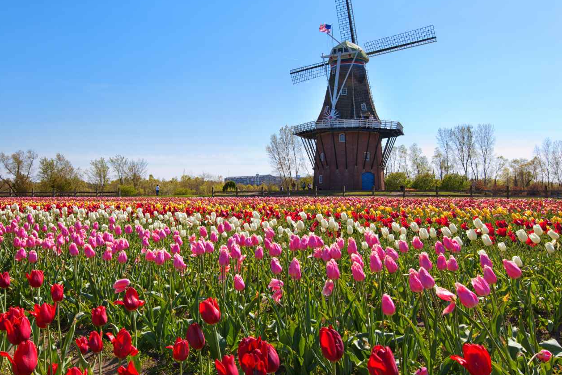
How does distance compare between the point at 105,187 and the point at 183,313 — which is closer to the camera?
the point at 183,313

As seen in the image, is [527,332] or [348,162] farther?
[348,162]

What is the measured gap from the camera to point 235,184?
4719 centimetres

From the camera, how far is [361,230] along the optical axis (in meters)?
5.29

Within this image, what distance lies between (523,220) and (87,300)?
7.22 metres

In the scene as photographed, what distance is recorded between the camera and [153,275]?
16.8ft

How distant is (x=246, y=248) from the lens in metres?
5.73

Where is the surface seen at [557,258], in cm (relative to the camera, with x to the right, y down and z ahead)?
(362, 92, 531)

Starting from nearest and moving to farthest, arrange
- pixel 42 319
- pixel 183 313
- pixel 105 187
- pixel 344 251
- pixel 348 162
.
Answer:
pixel 42 319, pixel 183 313, pixel 344 251, pixel 348 162, pixel 105 187

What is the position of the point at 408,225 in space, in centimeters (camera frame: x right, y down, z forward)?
(239, 72, 758)

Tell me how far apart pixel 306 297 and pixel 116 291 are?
1.91 meters

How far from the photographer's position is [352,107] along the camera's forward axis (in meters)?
37.3

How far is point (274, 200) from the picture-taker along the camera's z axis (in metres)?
16.6

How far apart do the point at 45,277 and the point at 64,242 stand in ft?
1.80

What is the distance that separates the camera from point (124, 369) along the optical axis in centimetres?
164

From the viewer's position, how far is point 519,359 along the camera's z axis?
8.20ft

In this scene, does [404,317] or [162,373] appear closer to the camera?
[404,317]

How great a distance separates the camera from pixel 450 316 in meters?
3.13

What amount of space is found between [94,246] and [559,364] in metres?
4.97

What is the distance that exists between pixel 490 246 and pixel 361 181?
31919mm

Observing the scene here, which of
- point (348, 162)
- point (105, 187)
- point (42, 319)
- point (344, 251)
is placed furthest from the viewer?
point (105, 187)

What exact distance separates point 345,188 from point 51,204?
27.1 m

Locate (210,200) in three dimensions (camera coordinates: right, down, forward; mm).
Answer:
(-3256, 596, 18781)
